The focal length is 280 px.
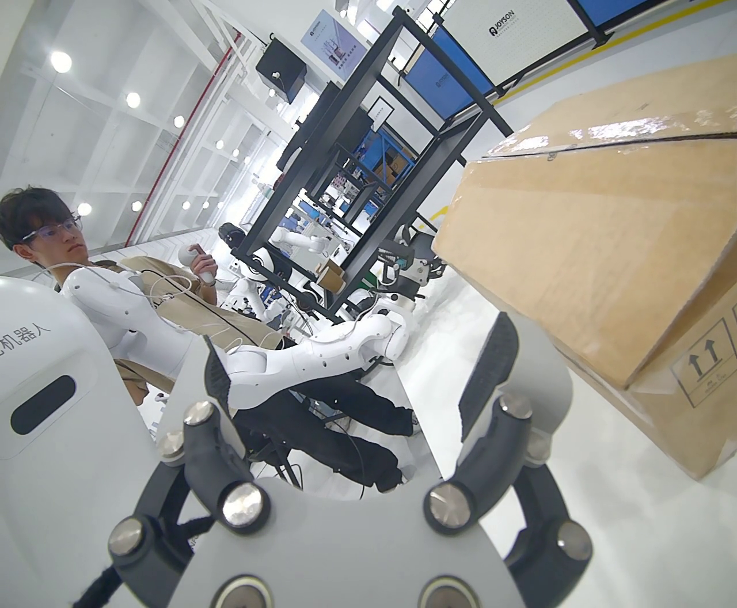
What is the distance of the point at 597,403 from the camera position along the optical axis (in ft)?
0.846

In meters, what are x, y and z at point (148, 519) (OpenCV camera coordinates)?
(-0.049, 0.049, 0.062)

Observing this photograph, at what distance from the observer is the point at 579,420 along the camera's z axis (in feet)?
0.863

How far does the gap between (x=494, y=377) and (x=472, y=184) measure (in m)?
0.295

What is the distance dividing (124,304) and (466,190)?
53.7cm

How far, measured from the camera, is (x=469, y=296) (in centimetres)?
52.5

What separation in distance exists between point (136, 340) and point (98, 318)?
0.067 metres

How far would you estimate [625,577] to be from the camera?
174 millimetres

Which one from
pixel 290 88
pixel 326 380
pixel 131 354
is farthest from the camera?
pixel 290 88

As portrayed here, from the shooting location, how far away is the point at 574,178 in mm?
174

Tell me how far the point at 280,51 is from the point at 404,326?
4028 millimetres

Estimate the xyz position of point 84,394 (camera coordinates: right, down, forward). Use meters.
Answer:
(-0.279, 0.087, 0.272)

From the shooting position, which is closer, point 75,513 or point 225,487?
point 225,487

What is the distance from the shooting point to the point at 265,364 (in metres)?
0.568

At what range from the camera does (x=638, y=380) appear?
0.387ft

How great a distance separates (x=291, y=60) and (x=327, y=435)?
4.019m

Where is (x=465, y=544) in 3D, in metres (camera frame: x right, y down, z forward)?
(0.020, 0.043, 0.049)

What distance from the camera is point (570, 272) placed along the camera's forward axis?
0.162 metres

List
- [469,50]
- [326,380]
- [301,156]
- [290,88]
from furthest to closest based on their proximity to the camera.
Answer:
[290,88]
[469,50]
[326,380]
[301,156]

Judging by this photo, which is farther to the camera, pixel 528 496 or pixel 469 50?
pixel 469 50

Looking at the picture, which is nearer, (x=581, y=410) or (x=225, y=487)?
(x=225, y=487)

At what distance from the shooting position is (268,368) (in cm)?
56.2

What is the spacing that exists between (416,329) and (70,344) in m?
0.542
